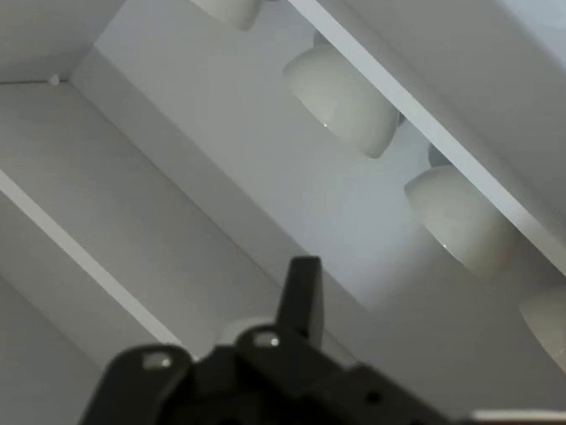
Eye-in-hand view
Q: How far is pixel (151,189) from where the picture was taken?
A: 78.8 centimetres.
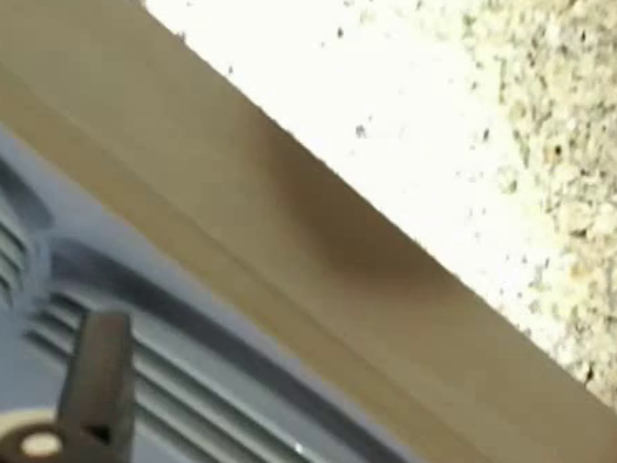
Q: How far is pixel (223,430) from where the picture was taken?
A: 38.8 centimetres.
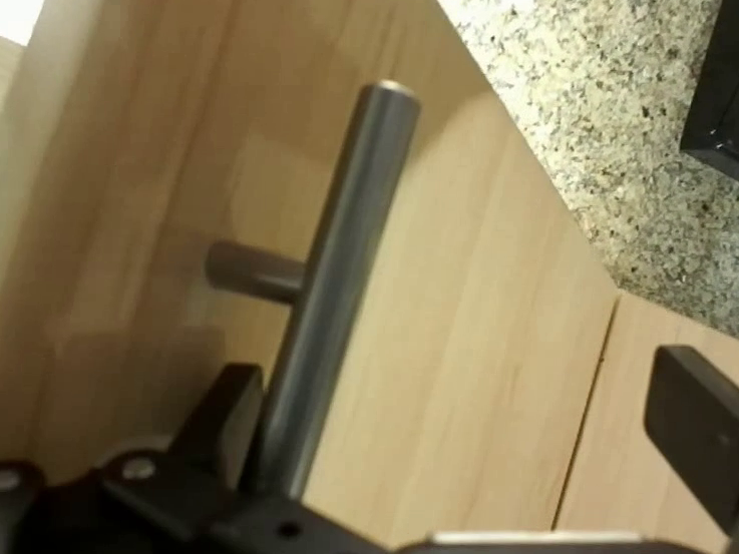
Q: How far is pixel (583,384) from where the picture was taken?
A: 43.0 centimetres.
